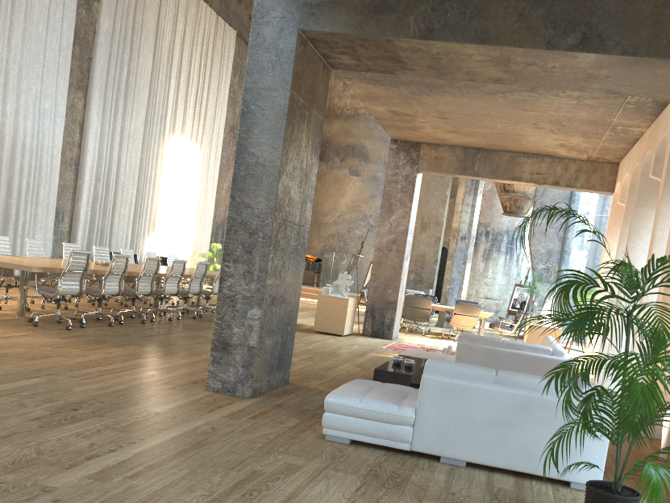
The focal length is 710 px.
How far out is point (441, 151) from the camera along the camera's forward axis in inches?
542

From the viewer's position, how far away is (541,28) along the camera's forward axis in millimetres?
5910

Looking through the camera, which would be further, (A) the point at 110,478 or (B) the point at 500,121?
(B) the point at 500,121

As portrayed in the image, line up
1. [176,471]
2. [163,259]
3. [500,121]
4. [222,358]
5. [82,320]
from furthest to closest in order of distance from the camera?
[163,259]
[500,121]
[82,320]
[222,358]
[176,471]

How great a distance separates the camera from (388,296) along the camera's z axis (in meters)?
13.9

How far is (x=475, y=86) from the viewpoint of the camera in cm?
949

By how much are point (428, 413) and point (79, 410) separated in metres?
2.53

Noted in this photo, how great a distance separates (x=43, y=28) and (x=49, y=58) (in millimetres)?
615

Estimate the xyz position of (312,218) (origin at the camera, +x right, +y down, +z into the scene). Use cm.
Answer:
(-89, -129, 2879)

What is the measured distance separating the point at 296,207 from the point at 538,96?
13.9ft

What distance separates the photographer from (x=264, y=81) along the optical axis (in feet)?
21.2

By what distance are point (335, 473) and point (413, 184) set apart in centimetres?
998

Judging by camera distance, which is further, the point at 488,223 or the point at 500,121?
the point at 488,223

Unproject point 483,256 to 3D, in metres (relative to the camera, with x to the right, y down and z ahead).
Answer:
(5.58, 0.19, 26.62)

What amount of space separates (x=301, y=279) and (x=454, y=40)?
277cm

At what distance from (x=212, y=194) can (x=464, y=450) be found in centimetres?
2101

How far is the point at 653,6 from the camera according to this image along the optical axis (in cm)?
571

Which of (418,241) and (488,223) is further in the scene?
(488,223)

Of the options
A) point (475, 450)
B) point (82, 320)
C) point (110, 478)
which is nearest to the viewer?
point (110, 478)

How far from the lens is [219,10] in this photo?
24.4 metres

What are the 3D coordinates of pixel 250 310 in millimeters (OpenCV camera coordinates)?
(-761, 533, 6398)

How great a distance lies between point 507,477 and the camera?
481cm

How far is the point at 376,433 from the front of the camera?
16.7 ft
